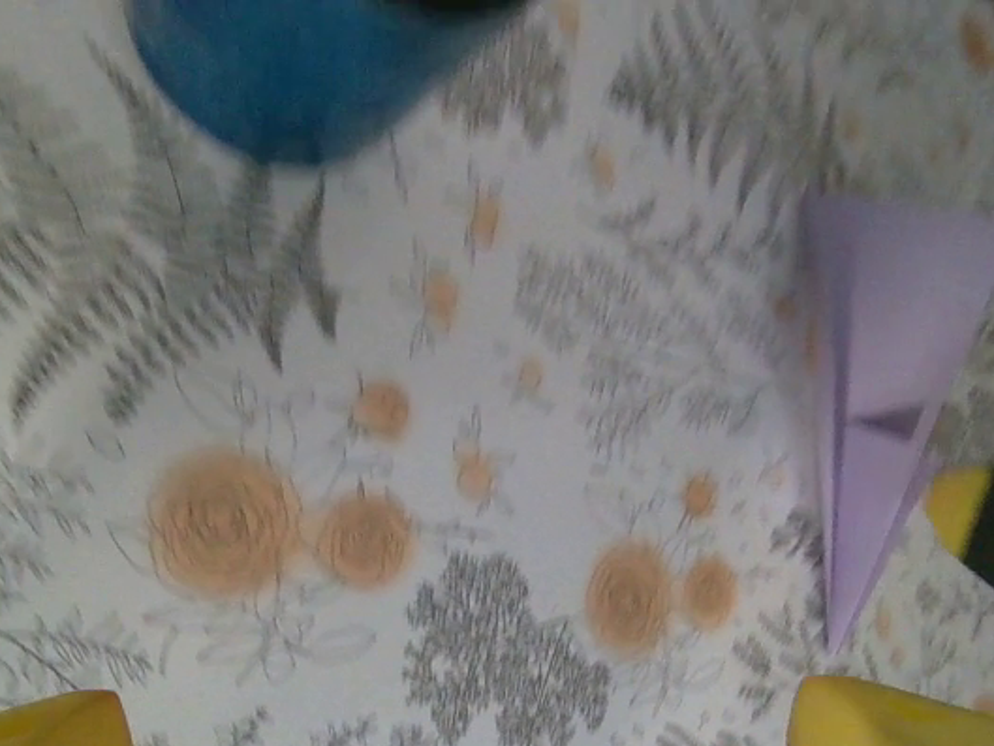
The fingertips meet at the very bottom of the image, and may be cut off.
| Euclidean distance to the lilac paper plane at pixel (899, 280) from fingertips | 0.316 m |
